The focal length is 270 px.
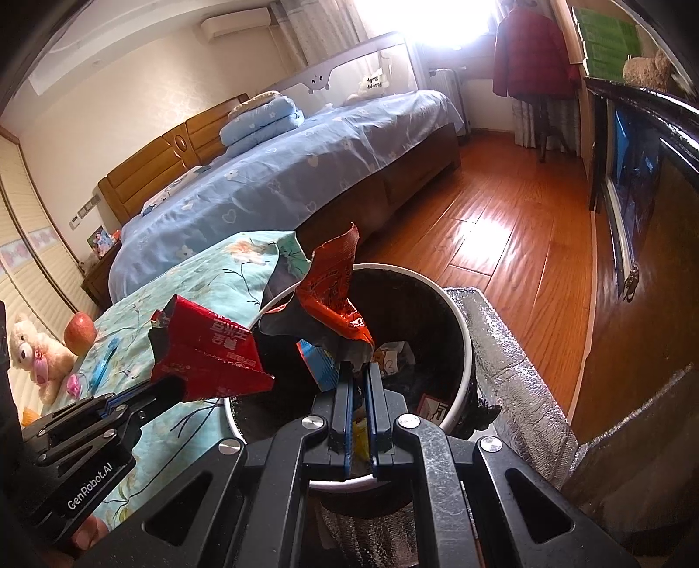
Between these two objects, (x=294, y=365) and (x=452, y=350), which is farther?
(x=294, y=365)

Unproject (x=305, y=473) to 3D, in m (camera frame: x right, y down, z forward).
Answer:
(-0.014, 0.050, 0.065)

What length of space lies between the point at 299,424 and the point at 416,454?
0.037 m

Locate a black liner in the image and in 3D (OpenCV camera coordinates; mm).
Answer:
(458, 344), at (75, 33, 185)

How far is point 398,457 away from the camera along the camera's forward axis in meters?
0.067

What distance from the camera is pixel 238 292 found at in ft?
0.990

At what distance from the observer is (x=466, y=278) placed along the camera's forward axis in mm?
822

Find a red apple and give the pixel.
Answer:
(79, 328)

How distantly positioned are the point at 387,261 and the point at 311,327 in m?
0.915

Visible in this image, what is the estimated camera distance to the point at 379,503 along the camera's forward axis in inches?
6.19

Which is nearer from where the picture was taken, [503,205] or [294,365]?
[294,365]

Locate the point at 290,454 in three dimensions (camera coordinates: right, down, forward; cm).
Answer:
(-1.8, 4.2, 6.3)

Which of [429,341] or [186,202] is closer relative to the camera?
[429,341]

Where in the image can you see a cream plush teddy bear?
[32,349]

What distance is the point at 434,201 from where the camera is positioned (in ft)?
4.002

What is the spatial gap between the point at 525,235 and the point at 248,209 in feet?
3.171

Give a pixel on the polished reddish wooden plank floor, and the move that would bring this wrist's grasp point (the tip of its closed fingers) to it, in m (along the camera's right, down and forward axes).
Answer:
(502, 244), offset (0.545, -0.244, 0.751)

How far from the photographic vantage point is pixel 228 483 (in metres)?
0.049

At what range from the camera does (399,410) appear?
88mm

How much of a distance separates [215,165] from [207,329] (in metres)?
2.045

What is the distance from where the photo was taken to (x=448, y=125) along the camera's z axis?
3.924 ft
